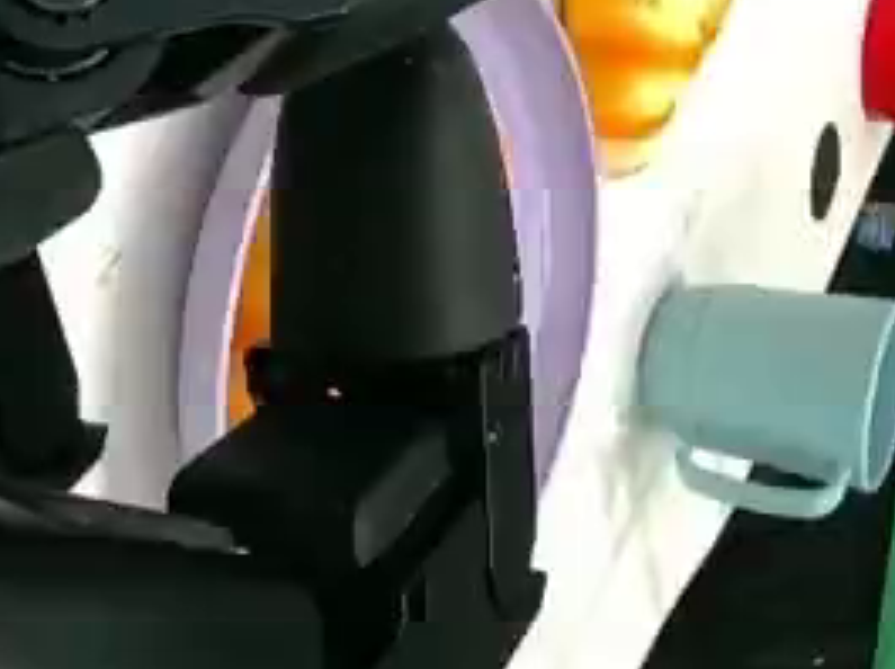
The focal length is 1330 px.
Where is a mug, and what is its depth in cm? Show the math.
Position in the image: (778, 380)
Edge pixels: (763, 512), (783, 290)
Span in pixels = sqrt((783 - 763)^2 + (512 - 290)^2) = 223 px
Actual span ≈ 9.1 cm
Depth = focal length * actual span / span in pixels = 1330 * 9.1 / 223 = 54.3 cm
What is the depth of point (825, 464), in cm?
52.0
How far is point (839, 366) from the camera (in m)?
0.52
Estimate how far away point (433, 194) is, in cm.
11.4
